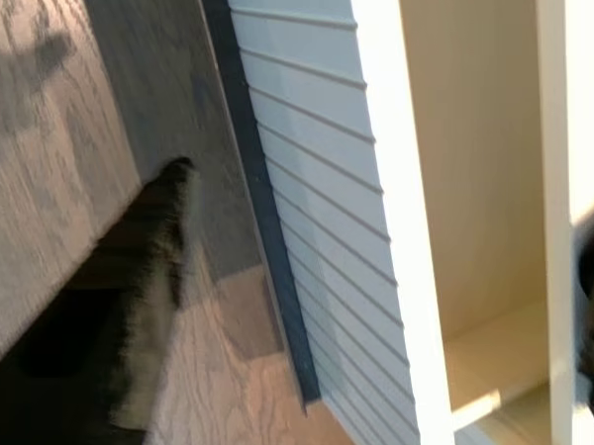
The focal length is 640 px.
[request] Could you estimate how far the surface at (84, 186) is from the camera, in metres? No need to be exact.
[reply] 0.62 metres
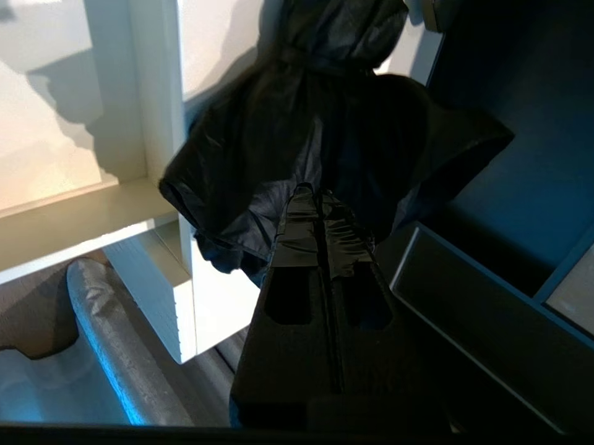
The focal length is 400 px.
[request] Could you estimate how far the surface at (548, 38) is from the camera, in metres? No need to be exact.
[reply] 0.41 metres
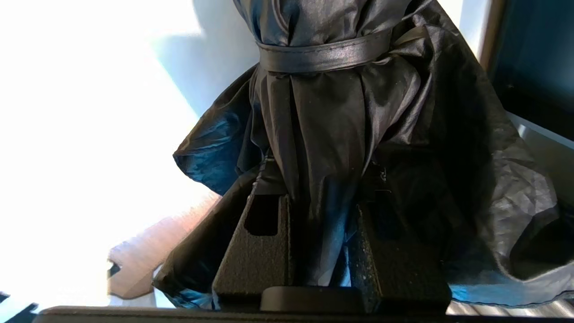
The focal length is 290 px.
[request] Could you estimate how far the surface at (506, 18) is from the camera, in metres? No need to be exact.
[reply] 0.32 metres
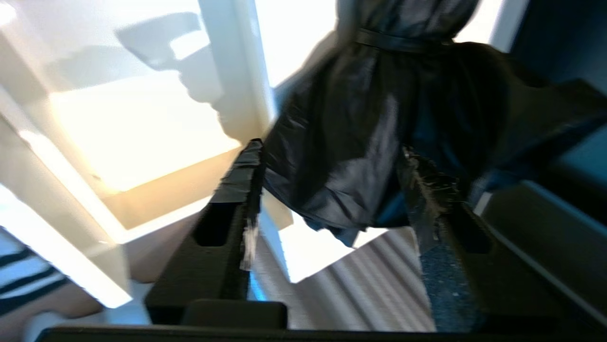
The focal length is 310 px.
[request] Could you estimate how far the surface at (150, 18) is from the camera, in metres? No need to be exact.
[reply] 0.25 metres
